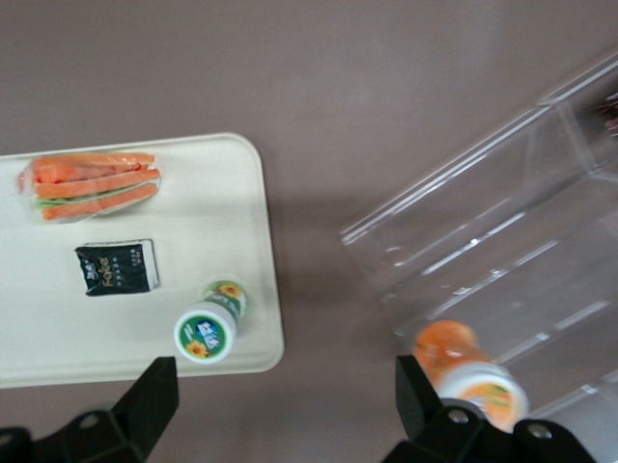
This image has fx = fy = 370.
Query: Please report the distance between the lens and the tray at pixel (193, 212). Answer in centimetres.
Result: about 39.9 centimeters
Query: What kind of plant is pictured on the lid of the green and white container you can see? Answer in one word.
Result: Flower
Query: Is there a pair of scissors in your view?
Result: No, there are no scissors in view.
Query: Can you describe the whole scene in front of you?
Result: A pale tray on a plain brownish-grey surface holds a clear-wrapped orange, sandwich-like item, a small black packet and a white container with a green label. To the right is a clear plastic bin, with a blurry orange and white container near its lower end. Your black gripper fingers show along the bottom edge.
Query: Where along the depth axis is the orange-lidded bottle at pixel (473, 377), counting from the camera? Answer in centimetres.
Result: about 24.2 centimeters
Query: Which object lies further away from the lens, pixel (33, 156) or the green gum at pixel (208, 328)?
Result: pixel (33, 156)
